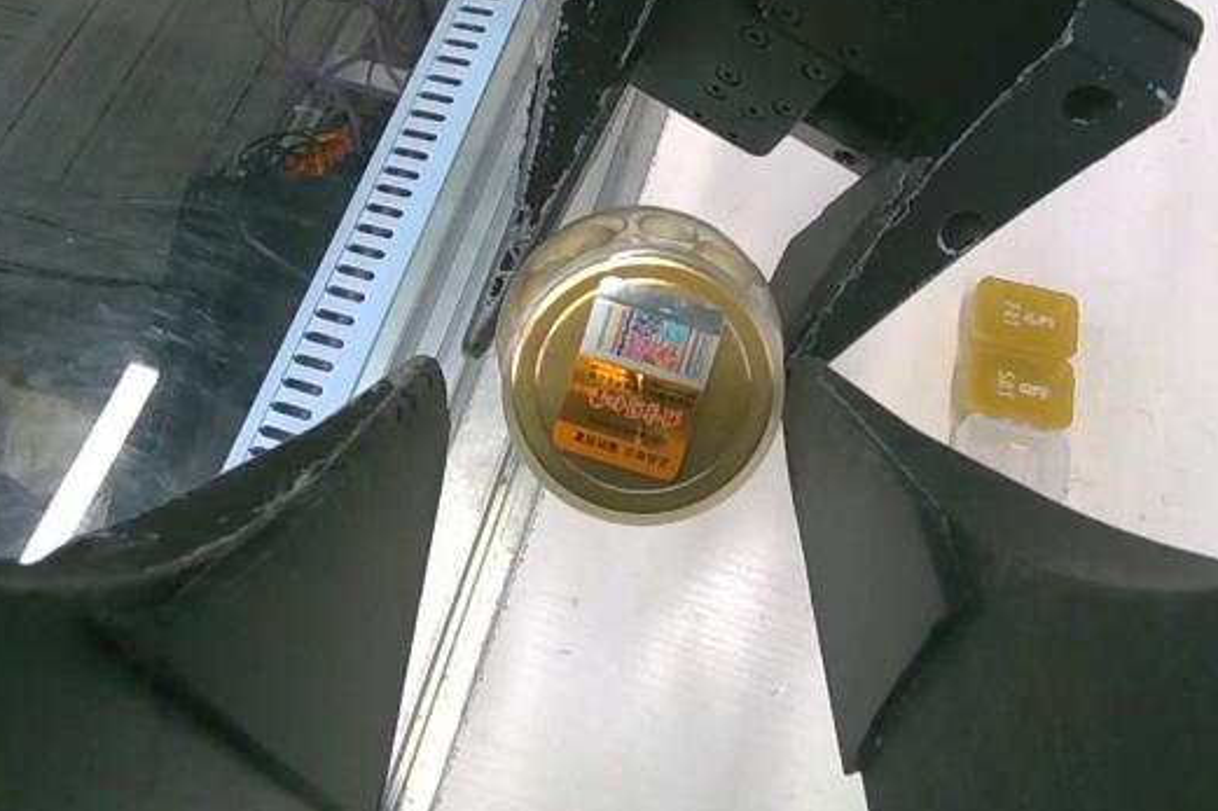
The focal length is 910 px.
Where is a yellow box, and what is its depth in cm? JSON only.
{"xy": [1029, 319], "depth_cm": 36.1}
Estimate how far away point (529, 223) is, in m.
0.181
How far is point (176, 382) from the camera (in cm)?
38.6
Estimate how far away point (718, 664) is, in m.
0.333
